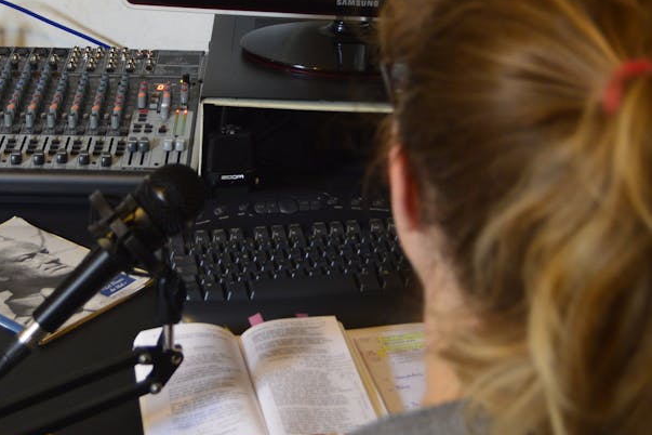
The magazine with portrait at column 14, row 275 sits 1.48 meters from the camera.
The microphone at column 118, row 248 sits 1.23 meters from the camera.
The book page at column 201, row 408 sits 1.32 meters from the camera.
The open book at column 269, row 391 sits 1.34 meters from the camera.
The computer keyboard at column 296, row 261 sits 1.49 meters from the camera.
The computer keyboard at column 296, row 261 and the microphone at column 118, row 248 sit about 0.31 meters from each other.
